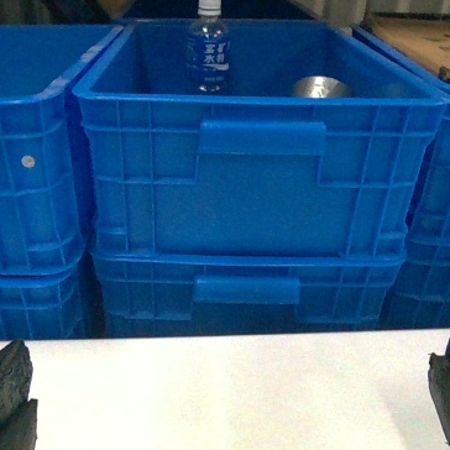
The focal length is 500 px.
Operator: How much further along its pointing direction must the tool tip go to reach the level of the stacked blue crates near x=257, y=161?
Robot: 32.6 cm more.
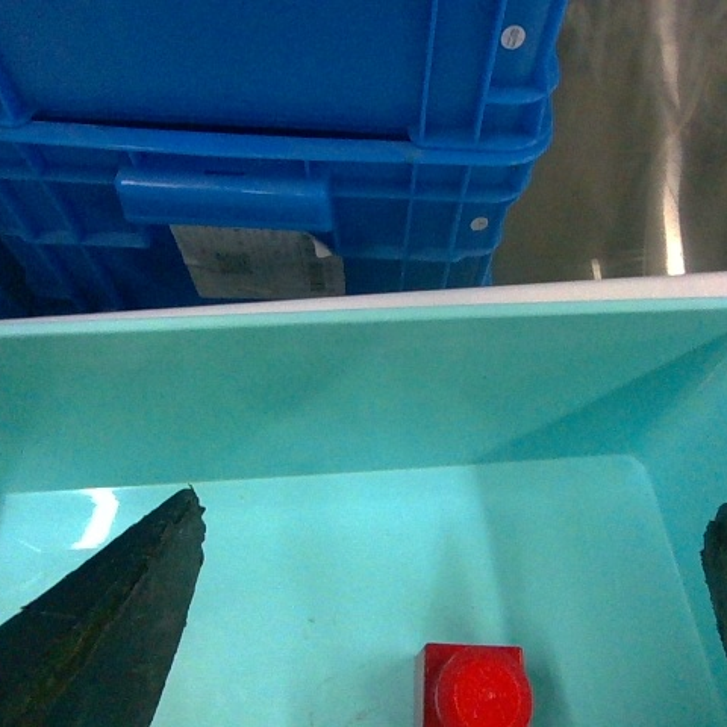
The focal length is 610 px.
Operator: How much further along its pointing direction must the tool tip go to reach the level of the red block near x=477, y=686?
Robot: 2.1 cm more.
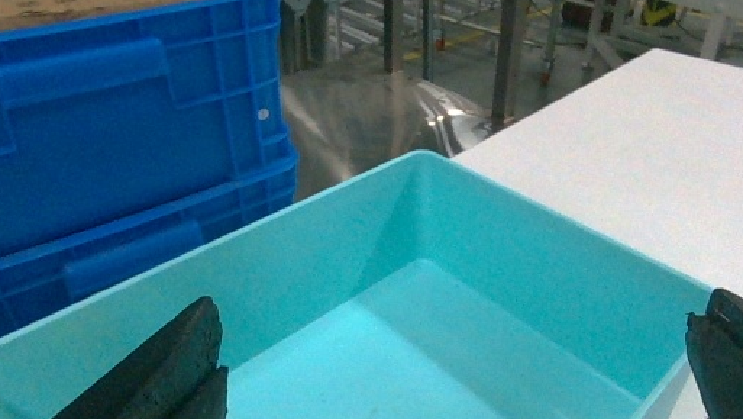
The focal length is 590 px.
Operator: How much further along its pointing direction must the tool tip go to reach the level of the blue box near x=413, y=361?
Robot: 19.9 cm more.
